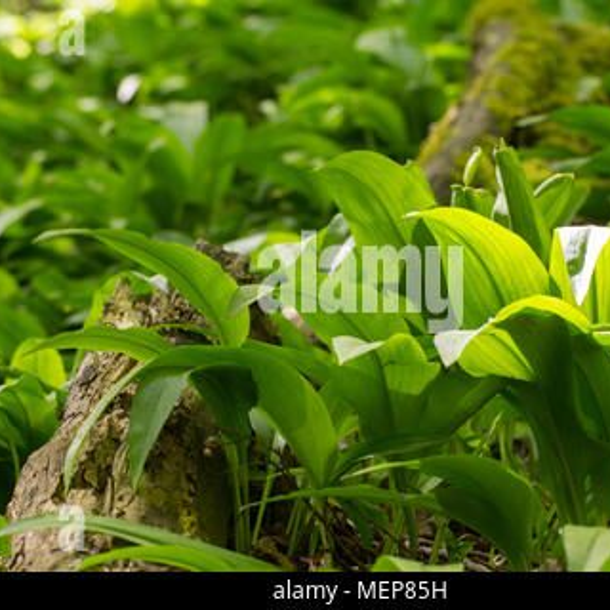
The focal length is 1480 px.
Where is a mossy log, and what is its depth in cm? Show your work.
Location: (105, 452)
Opposite edges: (67, 567), (231, 254)
Size in pixels = √((231 − 67)² + (567 − 254)²) = 353 px
Actual size ≈ 25.8 cm
Depth = focal length × actual size ÷ size in pixels = 1480 × 25.8 ÷ 353 = 108.2 cm
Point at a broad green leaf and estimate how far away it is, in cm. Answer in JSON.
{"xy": [136, 538], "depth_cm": 95.1}
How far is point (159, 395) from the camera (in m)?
1.01
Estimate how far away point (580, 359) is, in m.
1.01
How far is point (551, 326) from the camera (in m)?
1.00
